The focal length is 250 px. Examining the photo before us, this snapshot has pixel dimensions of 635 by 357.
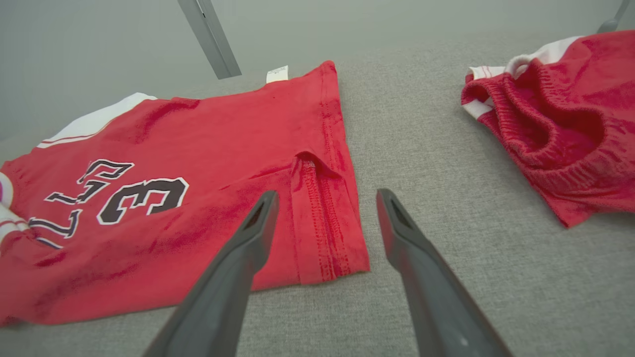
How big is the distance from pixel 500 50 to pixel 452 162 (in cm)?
21.8

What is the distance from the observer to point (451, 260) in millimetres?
140

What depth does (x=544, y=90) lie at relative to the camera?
0.15 metres

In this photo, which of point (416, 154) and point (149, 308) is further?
point (416, 154)

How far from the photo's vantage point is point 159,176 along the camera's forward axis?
0.755 feet

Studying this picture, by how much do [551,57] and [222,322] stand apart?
0.27 m

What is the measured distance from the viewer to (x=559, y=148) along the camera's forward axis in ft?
0.45

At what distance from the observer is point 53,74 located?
68.1cm

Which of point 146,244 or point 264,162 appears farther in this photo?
point 264,162

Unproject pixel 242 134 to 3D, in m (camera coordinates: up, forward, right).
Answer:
(0.043, 0.248, -0.076)

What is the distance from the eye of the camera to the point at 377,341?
0.12 metres

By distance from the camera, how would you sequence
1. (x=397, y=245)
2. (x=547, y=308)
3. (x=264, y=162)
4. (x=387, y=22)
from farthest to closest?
(x=387, y=22)
(x=264, y=162)
(x=547, y=308)
(x=397, y=245)

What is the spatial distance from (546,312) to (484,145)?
11.7 cm

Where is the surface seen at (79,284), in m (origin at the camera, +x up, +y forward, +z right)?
(-0.074, 0.159, -0.163)

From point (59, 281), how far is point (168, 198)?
88 mm

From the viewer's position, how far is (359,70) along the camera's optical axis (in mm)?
309

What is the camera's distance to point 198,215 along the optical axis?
173mm
